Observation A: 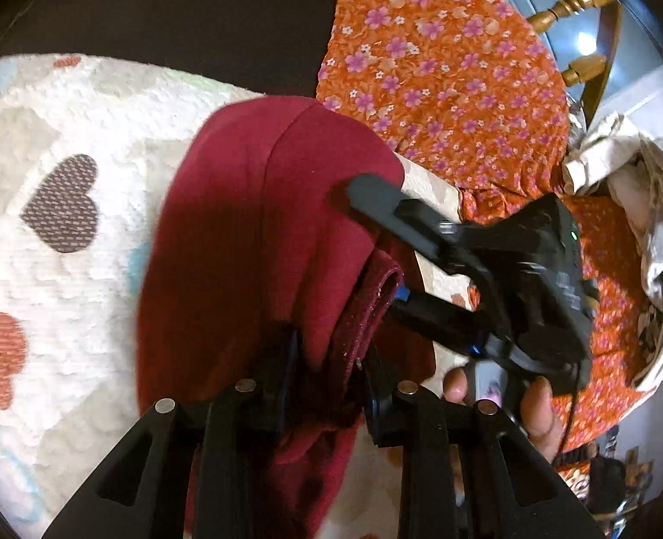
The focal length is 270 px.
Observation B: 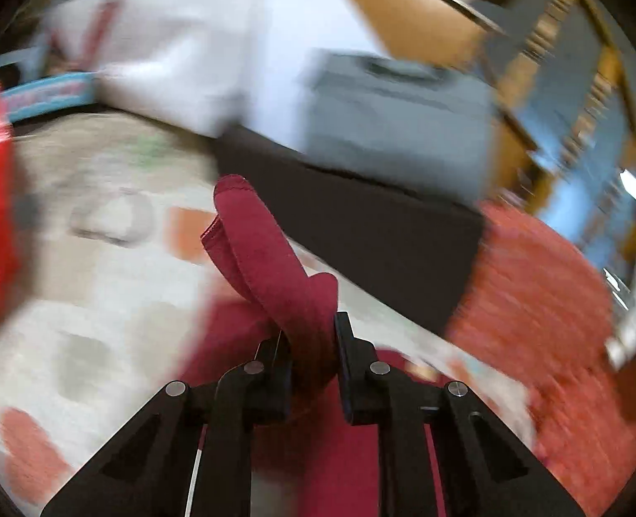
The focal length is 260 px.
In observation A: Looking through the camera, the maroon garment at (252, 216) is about 12.3 cm away.
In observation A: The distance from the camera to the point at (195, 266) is 12.0 cm.
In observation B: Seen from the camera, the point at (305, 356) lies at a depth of 9.4 cm.
